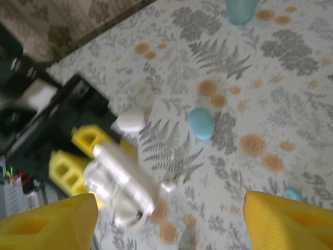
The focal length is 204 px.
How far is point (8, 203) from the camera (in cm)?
41.1
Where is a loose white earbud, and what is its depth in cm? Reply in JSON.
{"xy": [168, 186], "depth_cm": 33.7}
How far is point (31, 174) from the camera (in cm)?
16.3
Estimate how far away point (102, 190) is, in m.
0.140
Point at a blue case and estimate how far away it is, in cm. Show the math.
Location: (201, 123)
Edge pixels: (194, 109), (210, 138)
Apparent span = √((210 - 194)² + (138 - 109)²) = 33 px
Physical span ≈ 6.1 cm
Depth = focal length · physical span / apparent span = 204 · 6.1 / 33 = 37.7 cm
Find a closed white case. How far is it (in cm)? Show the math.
Location: (130, 120)
Edge pixels: (116, 123), (146, 118)
Apparent span = √((146 - 116)² + (123 - 118)²) = 30 px
Physical span ≈ 6.1 cm
Depth = focal length · physical span / apparent span = 204 · 6.1 / 30 = 41.5 cm
